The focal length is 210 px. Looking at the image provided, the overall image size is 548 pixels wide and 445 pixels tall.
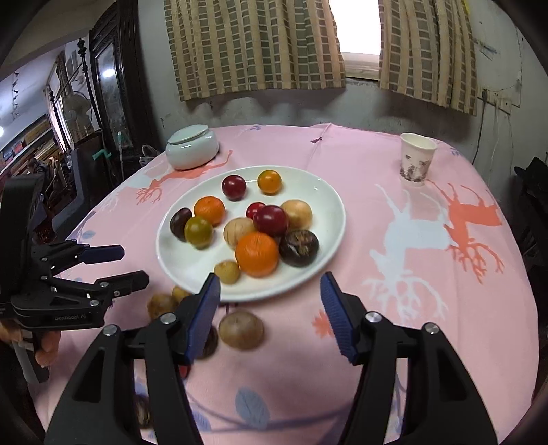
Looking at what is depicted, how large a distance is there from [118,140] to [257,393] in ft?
5.806

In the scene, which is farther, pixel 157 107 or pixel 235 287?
pixel 157 107

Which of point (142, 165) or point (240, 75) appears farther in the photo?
point (142, 165)

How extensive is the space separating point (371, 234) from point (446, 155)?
14.94 inches

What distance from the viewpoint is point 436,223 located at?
0.242 m

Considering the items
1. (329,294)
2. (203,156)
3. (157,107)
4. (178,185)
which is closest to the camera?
(329,294)

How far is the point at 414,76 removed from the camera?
513 mm

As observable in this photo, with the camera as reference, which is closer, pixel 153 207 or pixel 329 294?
pixel 329 294

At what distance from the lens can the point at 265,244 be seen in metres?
0.214

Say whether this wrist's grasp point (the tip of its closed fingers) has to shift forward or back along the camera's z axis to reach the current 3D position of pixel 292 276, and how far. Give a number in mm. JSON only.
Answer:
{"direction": "forward", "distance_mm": 89}

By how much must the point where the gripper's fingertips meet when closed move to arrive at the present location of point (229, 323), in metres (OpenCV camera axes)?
(-0.039, 0.053, 0.043)

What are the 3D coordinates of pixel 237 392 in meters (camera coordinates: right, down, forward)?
(-0.030, 0.152, 0.144)

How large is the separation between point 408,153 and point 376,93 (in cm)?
68.6

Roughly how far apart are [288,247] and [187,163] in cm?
36.4

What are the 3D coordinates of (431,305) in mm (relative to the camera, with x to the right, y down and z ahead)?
(173, 88, 167)

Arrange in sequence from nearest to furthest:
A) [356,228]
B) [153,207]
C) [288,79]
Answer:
[356,228] < [153,207] < [288,79]

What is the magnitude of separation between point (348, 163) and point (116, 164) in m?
1.772

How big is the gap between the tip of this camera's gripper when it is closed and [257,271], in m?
0.087

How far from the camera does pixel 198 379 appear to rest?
153 millimetres

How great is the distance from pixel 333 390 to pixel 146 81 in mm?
1747

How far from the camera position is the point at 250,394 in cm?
14.2

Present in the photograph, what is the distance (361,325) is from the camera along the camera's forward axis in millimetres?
71

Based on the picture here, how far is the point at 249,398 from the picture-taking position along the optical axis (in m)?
0.139

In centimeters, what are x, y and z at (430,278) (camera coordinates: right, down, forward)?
(18.6, 6.4, 18.9)

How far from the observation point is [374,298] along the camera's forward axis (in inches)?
7.66

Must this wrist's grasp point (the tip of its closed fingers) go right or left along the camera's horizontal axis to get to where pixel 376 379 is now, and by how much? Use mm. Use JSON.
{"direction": "right", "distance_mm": 29}

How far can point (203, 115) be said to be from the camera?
1143 millimetres
